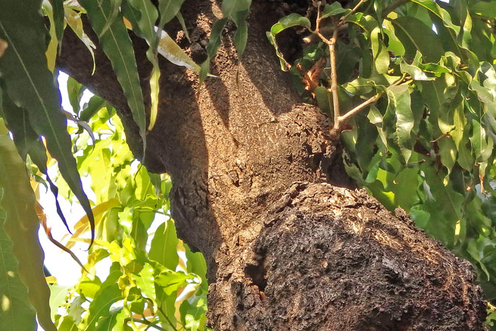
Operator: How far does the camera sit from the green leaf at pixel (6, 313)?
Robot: 915 mm
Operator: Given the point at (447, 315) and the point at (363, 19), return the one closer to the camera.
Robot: the point at (447, 315)
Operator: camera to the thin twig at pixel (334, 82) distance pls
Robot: 1100 mm
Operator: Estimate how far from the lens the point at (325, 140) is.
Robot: 1092 mm
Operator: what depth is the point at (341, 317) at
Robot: 933 mm
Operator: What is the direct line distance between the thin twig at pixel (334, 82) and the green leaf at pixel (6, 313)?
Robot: 338 mm
